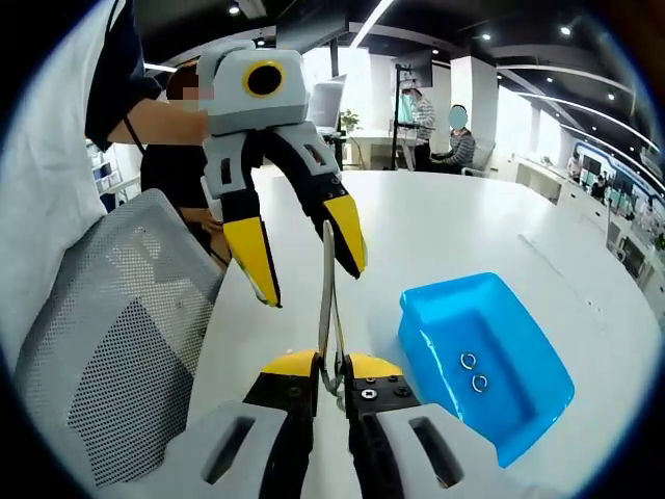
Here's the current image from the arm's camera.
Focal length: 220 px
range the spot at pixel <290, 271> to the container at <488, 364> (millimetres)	260
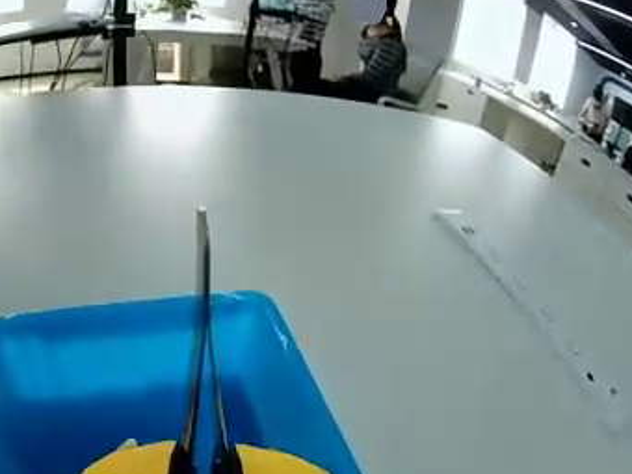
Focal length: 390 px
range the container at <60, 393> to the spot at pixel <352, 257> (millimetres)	225
